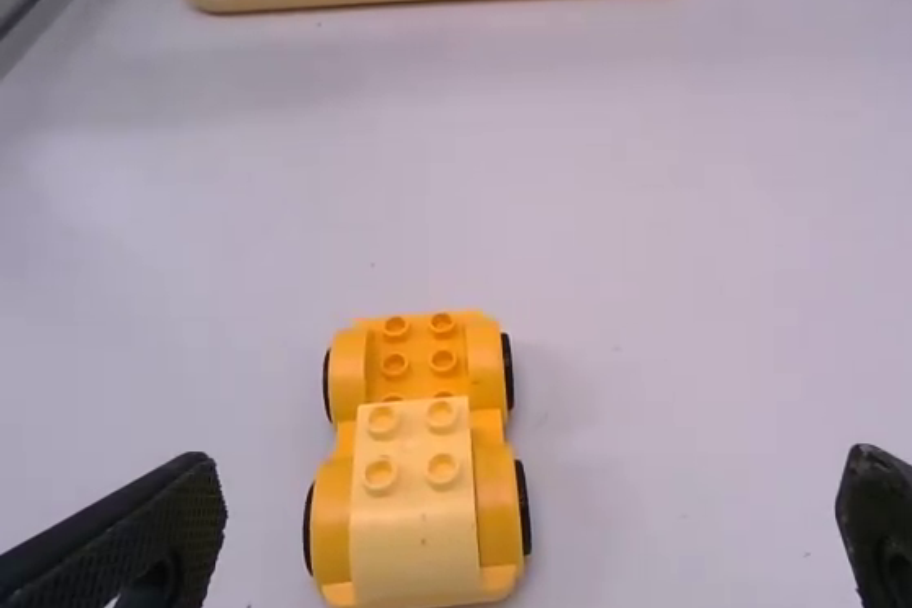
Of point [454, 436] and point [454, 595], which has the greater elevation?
Point [454, 436].

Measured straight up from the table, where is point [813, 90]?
Approx. 0.0 inches.

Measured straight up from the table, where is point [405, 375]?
Approx. 0.8 inches.

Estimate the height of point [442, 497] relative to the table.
Approx. 1.5 inches.

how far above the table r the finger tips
Approx. 4.3 inches.

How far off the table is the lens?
Approx. 7.9 inches.

